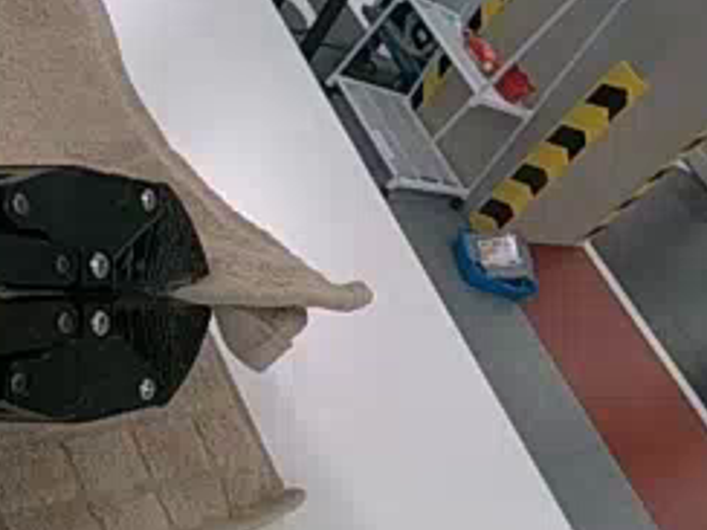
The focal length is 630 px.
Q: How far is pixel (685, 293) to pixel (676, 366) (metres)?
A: about 0.90 m
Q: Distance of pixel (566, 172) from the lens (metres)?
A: about 2.26 m
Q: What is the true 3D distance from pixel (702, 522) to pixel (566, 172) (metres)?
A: about 1.33 m
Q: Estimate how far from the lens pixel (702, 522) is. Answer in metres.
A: about 2.03 m
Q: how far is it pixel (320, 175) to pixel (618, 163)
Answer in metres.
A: about 2.17 m
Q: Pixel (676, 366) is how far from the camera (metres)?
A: about 2.73 m
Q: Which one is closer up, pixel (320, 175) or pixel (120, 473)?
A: pixel (120, 473)
